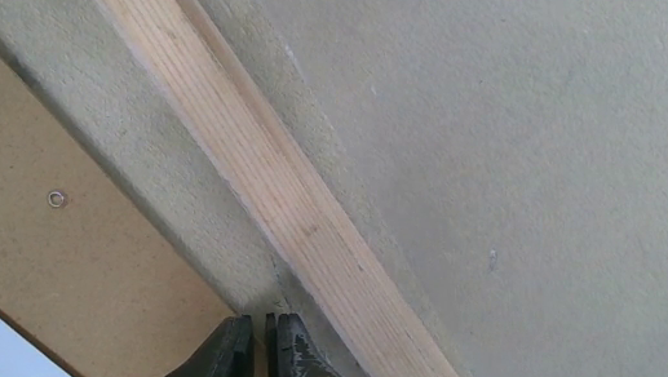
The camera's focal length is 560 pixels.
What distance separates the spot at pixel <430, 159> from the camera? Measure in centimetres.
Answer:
15.6
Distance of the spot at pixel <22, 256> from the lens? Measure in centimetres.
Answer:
13.6
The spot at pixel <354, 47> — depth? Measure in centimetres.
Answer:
14.9
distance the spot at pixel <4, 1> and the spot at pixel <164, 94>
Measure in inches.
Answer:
1.8
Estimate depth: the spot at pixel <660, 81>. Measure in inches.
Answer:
6.5
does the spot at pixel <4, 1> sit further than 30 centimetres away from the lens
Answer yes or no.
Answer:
no
